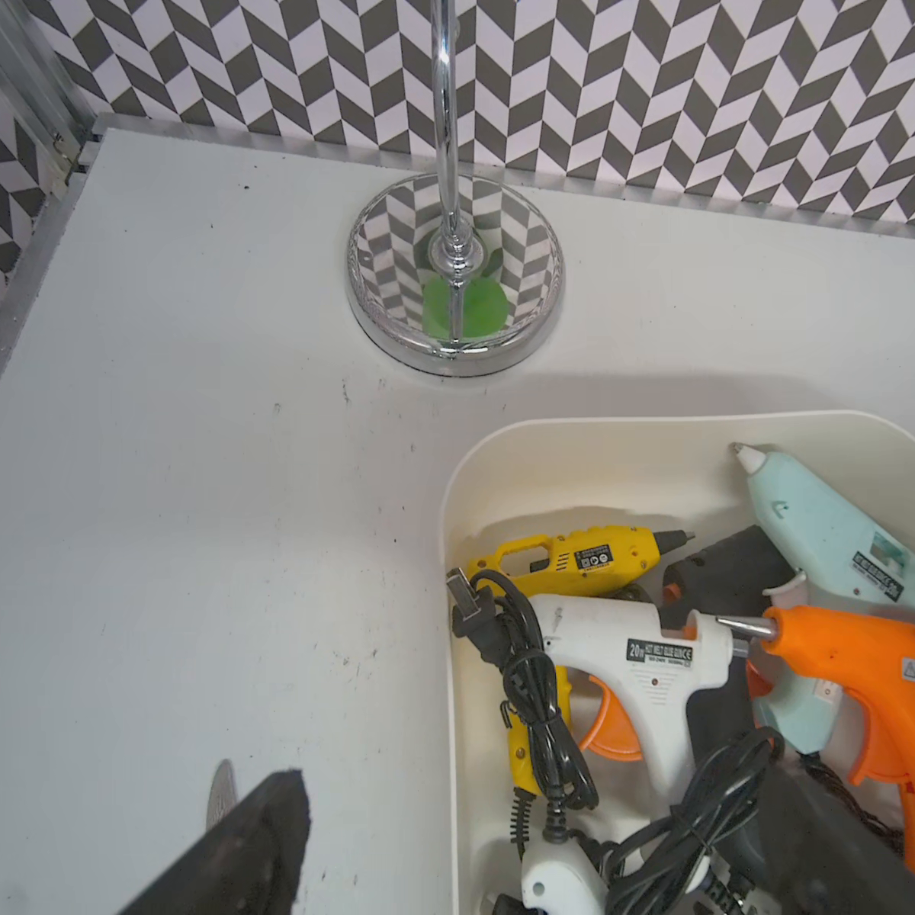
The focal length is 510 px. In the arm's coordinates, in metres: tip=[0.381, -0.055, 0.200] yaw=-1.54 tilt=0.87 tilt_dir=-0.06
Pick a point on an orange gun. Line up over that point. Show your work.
Orange gun: pixel (914, 694)
Spot straight below the gripper: (451, 727)
Error right in the picture ≈ 0.202 m
Error up in the picture ≈ 0.014 m
Picture right, in the arm's axes = (cos(yaw), sin(yaw)) = (cos(-1.54), sin(-1.54)) = (0.031, -1.000)
Picture up, in the arm's axes = (-sin(yaw), cos(yaw)) = (1.000, 0.031)
Move = error right · picture right + error up · picture up = 0.202 · (0.031, -1.000) + 0.014 · (1.000, 0.031) = (0.020, -0.202) m
Goal = tip + move = (0.381, -0.055) + (0.020, -0.202) = (0.401, -0.257) m
Distance to move = √(0.020² + (-0.202)²) = 0.203 m
Lined up already (within 0.02 m)? 0.203 ≥ 0.02, so no
